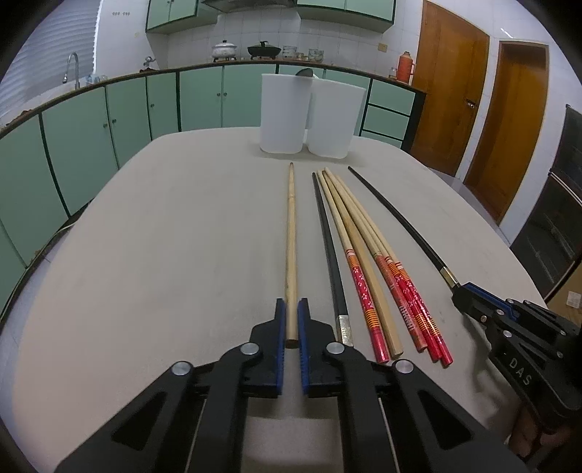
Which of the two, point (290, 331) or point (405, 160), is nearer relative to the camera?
point (290, 331)

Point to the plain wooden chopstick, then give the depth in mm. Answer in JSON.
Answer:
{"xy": [291, 233], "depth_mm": 181}

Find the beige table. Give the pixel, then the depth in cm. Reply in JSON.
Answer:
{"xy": [164, 262], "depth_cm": 14.5}

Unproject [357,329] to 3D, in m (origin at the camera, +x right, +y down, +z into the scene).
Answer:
(0.040, 0.049, 0.124)

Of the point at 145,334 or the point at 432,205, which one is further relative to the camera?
the point at 432,205

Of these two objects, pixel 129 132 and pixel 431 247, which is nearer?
pixel 431 247

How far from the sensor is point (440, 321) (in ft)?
0.425

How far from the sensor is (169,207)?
19.5 cm

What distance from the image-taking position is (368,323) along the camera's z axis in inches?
4.88

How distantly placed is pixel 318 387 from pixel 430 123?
2.684 m

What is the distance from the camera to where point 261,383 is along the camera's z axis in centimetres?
6.6

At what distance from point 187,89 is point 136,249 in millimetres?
2129

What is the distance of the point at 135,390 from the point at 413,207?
0.314 m

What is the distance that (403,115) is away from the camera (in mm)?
1410

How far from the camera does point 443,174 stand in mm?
2082

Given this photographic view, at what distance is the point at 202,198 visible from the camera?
0.211 meters

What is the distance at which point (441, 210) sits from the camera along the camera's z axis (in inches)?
10.03

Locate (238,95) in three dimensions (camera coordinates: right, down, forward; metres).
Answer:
(-0.440, -1.283, 1.526)

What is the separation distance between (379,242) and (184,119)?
2.232 m
